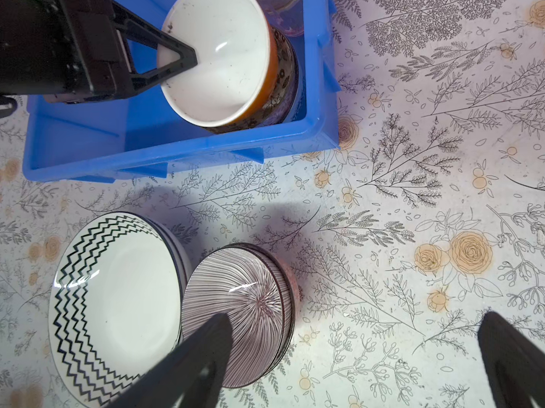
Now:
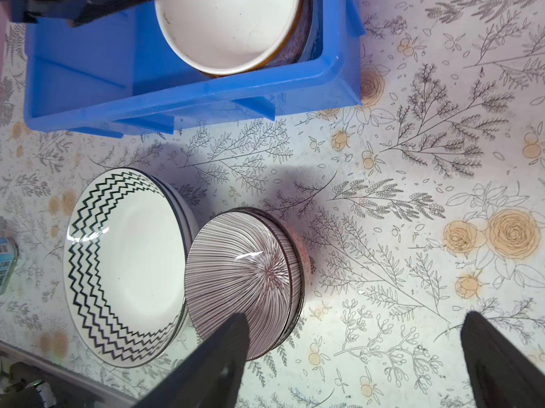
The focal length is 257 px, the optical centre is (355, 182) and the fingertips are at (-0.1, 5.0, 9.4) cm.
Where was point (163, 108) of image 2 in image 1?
[165, 159]
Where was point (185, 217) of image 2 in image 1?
[179, 255]
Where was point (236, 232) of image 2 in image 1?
[230, 267]
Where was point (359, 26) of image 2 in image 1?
[335, 85]
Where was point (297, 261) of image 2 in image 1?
[288, 289]
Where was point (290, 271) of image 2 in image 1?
[282, 298]
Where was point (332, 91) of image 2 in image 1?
[314, 139]
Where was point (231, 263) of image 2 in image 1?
[224, 296]
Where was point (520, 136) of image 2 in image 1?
[470, 171]
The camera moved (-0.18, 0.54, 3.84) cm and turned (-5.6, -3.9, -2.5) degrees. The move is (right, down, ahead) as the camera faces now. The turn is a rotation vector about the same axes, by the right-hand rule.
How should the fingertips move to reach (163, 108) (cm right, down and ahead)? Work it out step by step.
In image 1: (165, 159)
Lens distortion: small
Without the rotation = (165, 159) rotated by (5.6, 3.9, 2.5) degrees = (190, 127)
Parallax in x = 190 - 163 = 27 px
Pixels from centre = 190 - 355 = -165 px
Depth = (focal length * move right - pixels from centre * move ahead) / parallax = (257 * (-0.18) - (-165) * 3.84) / 27 = (-46.26 - (-633.6)) / 27 = 587.34 / 27 = 21.8 cm
Right of the camera: about -16.3 cm
Down from the camera: about -5.9 cm
From the fingertips = (right, down, depth) - fingertips = (-16.3, -5.9, 21.8) - (-0.1, 5.0, 9.4) = (-16.2, -10.9, 12.4) cm
Between the fingers? no
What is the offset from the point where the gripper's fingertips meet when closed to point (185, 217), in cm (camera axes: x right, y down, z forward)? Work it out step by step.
In image 1: (179, 255)
Lens distortion: small
Without the rotation = (179, 255) rotated by (5.6, 3.9, 2.5) degrees = (205, 219)
Parallax in x = 205 - 185 = 20 px
Pixels from centre = 205 - 355 = -150 px
Depth = (focal length * move right - pixels from centre * move ahead) / parallax = (257 * (-0.18) - (-150) * 3.84) / 20 = (-46.26 - (-576)) / 20 = 529.74 / 20 = 26.5 cm
Right of the camera: about -17.5 cm
Down from the camera: about 3.4 cm
From the fingertips = (right, down, depth) - fingertips = (-17.5, 3.4, 26.5) - (-0.1, 5.0, 9.4) = (-17.4, -1.6, 17.1) cm
Between the fingers? no
